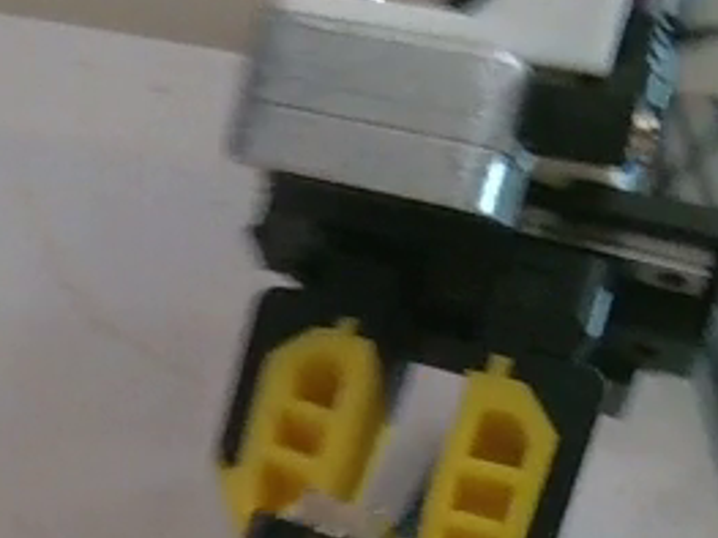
Of the two, the surface at x=249, y=146 and the surface at x=323, y=473, which is closest to the camera?
1. the surface at x=249, y=146
2. the surface at x=323, y=473
1
Please compare the surface at x=618, y=236 and the surface at x=503, y=203 and say which is nearer to the camera.
1. the surface at x=503, y=203
2. the surface at x=618, y=236
1
Estimate the distance from the camera to the surface at x=678, y=536.
1. 87.2 cm
2. 20.1 cm
3. 41.9 cm
3
Does the surface at x=257, y=86 lie farther from the camera than the surface at x=50, y=487?
1. Yes
2. No
2
